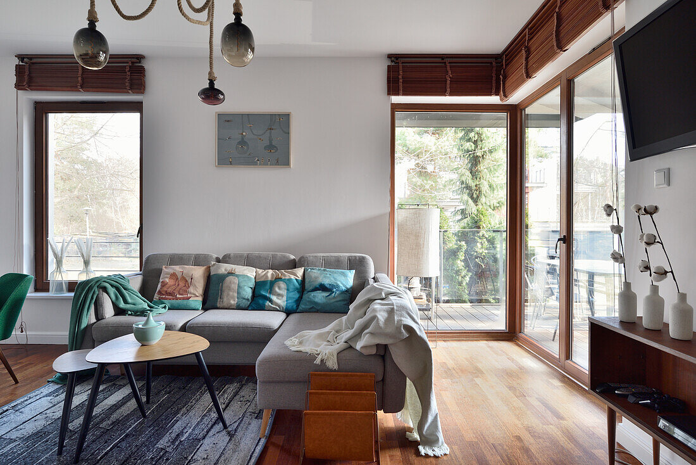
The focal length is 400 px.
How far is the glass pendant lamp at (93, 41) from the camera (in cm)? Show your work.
Edge pixels: (90, 20), (90, 69)
Real size ≈ 18.6 cm
Size in pixels = 69 − 20 = 49 px
Depth = focal length × real size ÷ size in pixels = 400 × 18.6 ÷ 49 = 151.8 cm
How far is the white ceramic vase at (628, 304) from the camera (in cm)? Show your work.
Edge pixels: (627, 281), (627, 322)
Real size ≈ 18.9 cm
Size in pixels = 322 − 281 = 41 px
Depth = focal length × real size ÷ size in pixels = 400 × 18.9 ÷ 41 = 184.4 cm
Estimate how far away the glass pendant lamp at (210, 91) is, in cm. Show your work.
Edge pixels: (208, 80), (224, 100)
Real size ≈ 14.7 cm
Size in pixels = √((224 − 208)² + (100 − 80)²) = 26 px
Depth = focal length × real size ÷ size in pixels = 400 × 14.7 ÷ 26 = 226.2 cm
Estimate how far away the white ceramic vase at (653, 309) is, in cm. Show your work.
Edge pixels: (654, 284), (652, 329)
Real size ≈ 19.6 cm
Size in pixels = √((654 − 652)² + (329 − 284)²) = 45 px
Depth = focal length × real size ÷ size in pixels = 400 × 19.6 ÷ 45 = 174.2 cm
